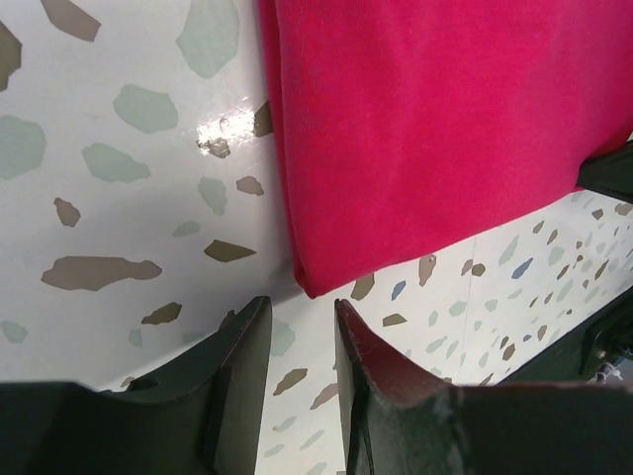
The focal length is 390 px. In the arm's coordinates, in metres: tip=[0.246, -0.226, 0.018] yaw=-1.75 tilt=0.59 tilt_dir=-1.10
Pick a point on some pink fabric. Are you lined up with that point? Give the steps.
Pink fabric: pixel (433, 121)
Going straight down, the gripper lands at: (289, 289)
Gap right in the image ≈ 0.059 m
Gap up in the image ≈ 0.063 m
Image right, in the arm's axes = (cos(yaw), sin(yaw)) = (cos(-1.75), sin(-1.75)) = (-0.178, -0.984)
Image up, in the arm's axes = (-sin(yaw), cos(yaw)) = (0.984, -0.178)
Move = gap right · image right + gap up · image up = 0.059 · (-0.178, -0.984) + 0.063 · (0.984, -0.178) = (0.051, -0.069) m
Goal = tip + move = (0.246, -0.226) + (0.051, -0.069) = (0.297, -0.295) m
Length of the move = √(0.051² + (-0.069)²) = 0.086 m
Lined up (within 0.02 m)? 0.086 ≥ 0.02, so no
